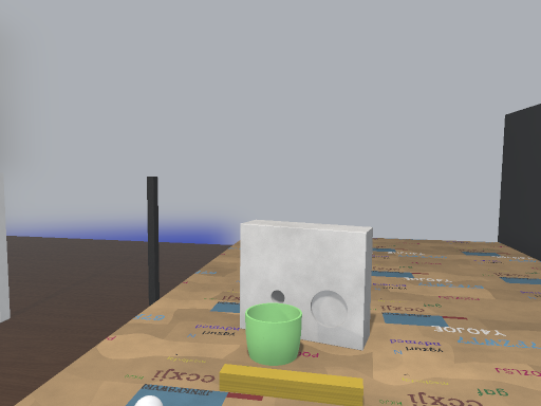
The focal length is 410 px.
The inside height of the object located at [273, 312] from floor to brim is 4.5 centimeters.
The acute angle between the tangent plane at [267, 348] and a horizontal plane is 84 deg.
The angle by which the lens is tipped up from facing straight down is 85 deg.
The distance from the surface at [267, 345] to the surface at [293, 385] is 6.4 centimeters.
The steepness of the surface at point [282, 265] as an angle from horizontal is 90 deg.
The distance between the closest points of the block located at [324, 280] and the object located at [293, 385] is 9.6 centimeters.
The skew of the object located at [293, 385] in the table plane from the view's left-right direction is 11 deg.
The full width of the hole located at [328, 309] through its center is 4.5 centimeters.
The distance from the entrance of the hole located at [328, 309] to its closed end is 0.5 centimeters.
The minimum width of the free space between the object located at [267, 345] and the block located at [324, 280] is 1.8 centimeters.
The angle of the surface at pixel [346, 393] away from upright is 0 deg.
